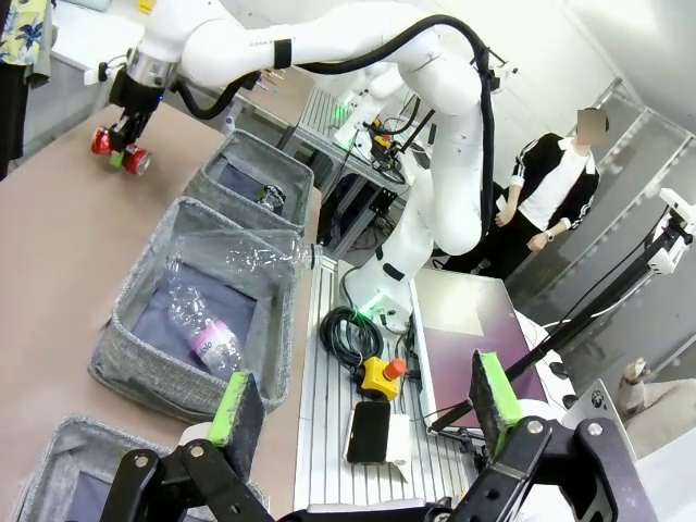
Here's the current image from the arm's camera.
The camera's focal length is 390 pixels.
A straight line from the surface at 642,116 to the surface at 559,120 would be two feet long.
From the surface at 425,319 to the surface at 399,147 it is five feet.
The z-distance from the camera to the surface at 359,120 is six feet.
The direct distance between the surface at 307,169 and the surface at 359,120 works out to three feet.
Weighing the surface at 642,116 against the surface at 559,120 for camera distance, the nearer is the surface at 642,116.
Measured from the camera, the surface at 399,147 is seven feet away.
